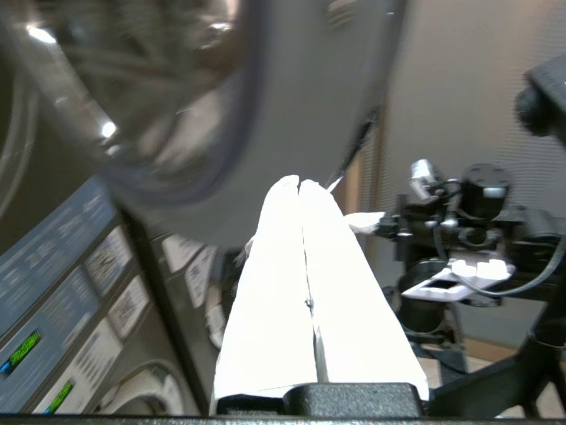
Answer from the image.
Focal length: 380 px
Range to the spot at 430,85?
108.4 centimetres

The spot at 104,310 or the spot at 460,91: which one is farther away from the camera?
the spot at 460,91

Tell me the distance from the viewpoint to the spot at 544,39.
96.0 centimetres

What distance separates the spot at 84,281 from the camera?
65.2 centimetres

